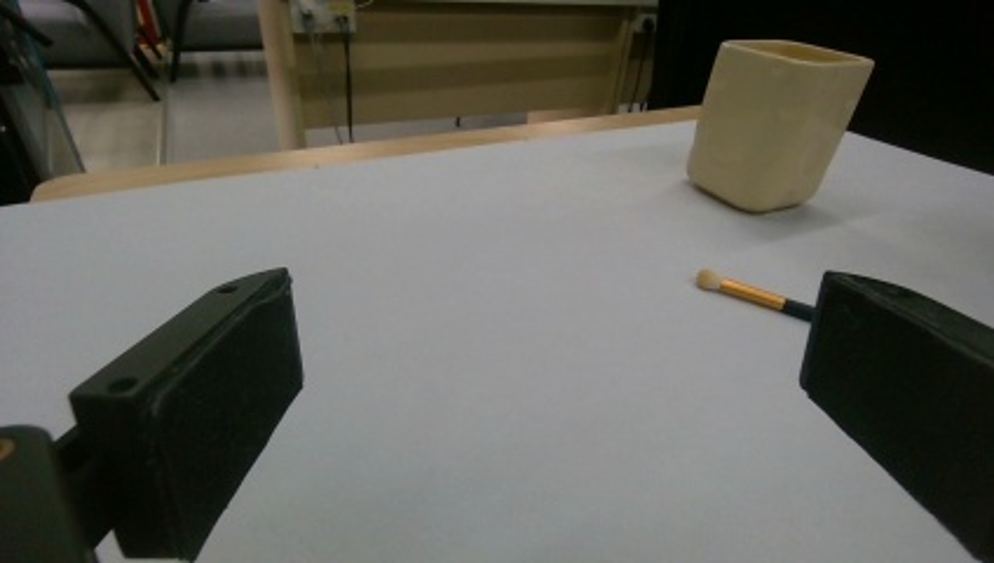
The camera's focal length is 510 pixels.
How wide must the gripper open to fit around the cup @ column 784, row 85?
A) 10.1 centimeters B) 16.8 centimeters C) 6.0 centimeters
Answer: A) 10.1 centimeters
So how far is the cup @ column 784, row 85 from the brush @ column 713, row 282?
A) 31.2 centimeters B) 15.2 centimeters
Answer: B) 15.2 centimeters
